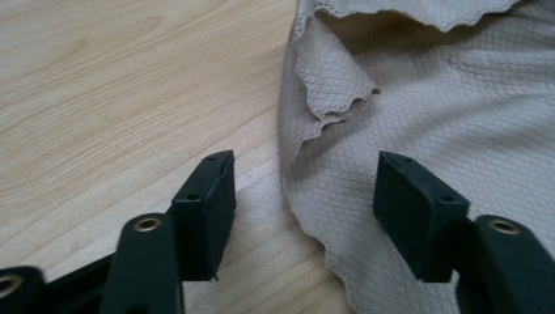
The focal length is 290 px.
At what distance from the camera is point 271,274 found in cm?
9.6

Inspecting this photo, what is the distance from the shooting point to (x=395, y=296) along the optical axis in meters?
0.08

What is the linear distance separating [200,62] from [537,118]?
15.8 cm

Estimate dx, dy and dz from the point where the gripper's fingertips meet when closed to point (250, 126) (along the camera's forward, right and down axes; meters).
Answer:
(0.014, -0.022, -0.021)

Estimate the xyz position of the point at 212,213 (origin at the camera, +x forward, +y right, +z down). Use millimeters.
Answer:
(71, -16, 14)

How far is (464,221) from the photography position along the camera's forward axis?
0.06 meters

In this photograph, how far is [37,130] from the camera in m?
0.13

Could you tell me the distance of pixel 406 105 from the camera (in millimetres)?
130

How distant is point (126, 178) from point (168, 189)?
0.060 ft

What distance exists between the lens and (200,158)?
0.12 m

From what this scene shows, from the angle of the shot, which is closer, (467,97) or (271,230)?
(271,230)

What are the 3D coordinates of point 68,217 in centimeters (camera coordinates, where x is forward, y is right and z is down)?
(10.6, -7.8, 2.3)

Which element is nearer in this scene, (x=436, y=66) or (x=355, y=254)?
(x=355, y=254)

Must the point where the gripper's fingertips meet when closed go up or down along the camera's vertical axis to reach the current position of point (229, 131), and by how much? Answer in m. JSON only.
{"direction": "up", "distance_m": 0.019}

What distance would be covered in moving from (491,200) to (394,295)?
4.9 cm

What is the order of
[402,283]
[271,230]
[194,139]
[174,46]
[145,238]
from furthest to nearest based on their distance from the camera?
1. [174,46]
2. [194,139]
3. [271,230]
4. [402,283]
5. [145,238]

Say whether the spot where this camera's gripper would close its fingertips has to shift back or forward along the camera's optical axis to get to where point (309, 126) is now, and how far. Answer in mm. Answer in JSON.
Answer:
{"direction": "back", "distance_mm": 18}

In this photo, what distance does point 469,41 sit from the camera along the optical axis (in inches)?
5.42

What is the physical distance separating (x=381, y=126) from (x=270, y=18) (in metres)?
0.10

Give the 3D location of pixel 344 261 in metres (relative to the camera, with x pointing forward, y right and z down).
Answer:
(0.096, 0.023, 0.035)

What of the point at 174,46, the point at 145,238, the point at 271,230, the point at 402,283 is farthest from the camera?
the point at 174,46

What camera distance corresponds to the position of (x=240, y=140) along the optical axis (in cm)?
12.3

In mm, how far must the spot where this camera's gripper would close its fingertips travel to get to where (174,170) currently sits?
52

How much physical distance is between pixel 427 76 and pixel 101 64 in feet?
0.54

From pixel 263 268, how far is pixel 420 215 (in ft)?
0.18

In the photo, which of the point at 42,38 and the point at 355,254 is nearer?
the point at 355,254

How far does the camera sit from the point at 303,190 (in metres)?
0.10
